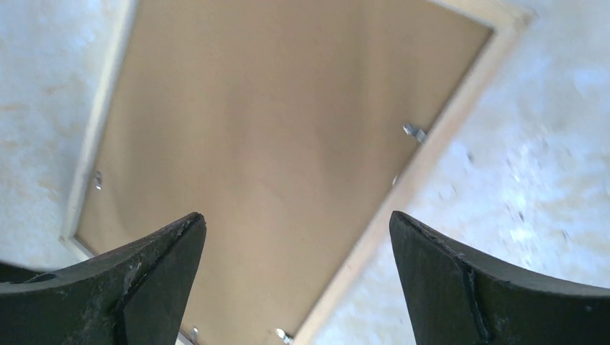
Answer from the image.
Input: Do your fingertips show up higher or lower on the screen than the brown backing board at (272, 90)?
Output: lower
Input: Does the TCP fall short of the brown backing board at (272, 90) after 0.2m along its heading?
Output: nope
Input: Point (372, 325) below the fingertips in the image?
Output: yep
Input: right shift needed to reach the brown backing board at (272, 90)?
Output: nope
